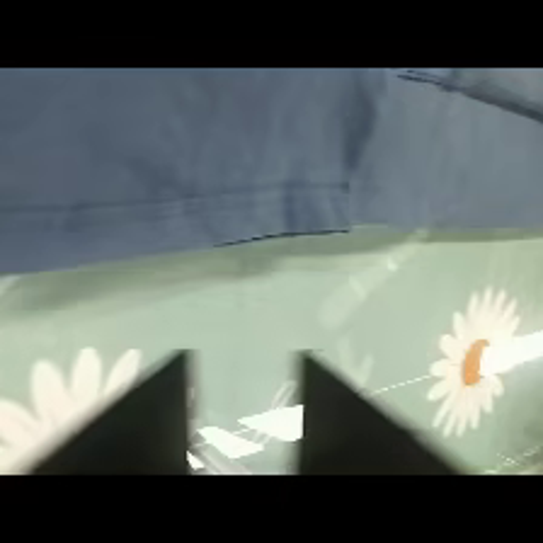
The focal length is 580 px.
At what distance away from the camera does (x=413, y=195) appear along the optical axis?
36.0 cm

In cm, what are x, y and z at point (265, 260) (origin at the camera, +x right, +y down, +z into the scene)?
(0.7, -1.1, 30.0)

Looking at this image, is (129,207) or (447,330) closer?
(129,207)

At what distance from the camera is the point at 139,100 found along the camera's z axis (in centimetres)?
23.8

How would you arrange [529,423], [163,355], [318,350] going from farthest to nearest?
[529,423]
[318,350]
[163,355]

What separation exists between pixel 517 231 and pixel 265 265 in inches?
9.69

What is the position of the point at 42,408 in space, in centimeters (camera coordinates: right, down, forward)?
(-8.8, 5.3, 24.3)

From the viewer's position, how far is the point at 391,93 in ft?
1.071

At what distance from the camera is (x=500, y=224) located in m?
0.430

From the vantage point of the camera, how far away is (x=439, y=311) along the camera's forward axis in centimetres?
40.8

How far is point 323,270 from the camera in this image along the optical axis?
328 millimetres

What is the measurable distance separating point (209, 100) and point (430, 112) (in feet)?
0.520

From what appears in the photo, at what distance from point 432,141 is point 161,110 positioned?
0.188 metres

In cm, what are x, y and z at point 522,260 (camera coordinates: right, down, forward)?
(21.4, -1.6, 46.1)

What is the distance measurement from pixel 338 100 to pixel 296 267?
9.0cm

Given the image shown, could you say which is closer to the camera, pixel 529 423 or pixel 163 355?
pixel 163 355

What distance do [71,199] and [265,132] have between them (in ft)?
0.328

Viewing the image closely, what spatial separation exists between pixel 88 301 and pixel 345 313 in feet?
0.528

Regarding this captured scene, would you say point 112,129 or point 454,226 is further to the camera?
point 454,226

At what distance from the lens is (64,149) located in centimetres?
22.5

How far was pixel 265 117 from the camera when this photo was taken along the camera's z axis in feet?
0.911

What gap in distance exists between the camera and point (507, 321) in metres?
0.470

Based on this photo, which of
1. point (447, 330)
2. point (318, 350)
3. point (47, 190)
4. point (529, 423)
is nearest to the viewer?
point (47, 190)
